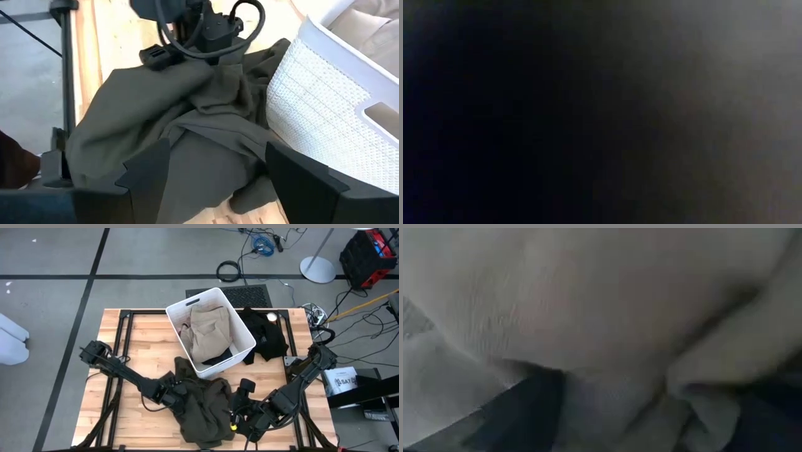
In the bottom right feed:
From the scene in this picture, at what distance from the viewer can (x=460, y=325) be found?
0.10 m

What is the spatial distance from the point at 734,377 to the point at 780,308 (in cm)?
2.0

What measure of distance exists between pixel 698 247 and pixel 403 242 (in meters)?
0.08

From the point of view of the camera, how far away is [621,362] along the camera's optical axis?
92 millimetres

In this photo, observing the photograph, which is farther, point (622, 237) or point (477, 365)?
point (477, 365)

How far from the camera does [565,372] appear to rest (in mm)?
97

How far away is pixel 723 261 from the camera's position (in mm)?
80

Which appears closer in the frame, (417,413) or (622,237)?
(622,237)

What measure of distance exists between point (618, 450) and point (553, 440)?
0.062ft

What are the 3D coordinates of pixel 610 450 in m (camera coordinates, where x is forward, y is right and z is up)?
(0.098, 0.002, -0.032)

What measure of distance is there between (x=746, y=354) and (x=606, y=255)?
42 mm

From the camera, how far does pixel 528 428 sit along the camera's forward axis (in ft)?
0.26

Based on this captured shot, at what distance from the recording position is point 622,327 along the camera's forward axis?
0.09 m

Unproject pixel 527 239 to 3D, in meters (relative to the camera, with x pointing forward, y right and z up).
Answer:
(0.084, -0.019, 0.025)

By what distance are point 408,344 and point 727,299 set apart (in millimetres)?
100

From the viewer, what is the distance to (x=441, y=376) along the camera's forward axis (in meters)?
0.11

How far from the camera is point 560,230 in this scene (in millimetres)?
81

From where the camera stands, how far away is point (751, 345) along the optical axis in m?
0.08

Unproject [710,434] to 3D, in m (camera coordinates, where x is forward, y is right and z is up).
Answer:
(0.092, 0.029, -0.025)
